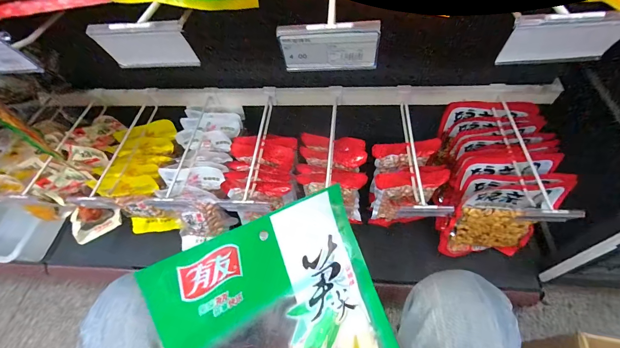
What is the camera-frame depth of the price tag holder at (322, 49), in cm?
25.2
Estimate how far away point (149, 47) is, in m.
0.255
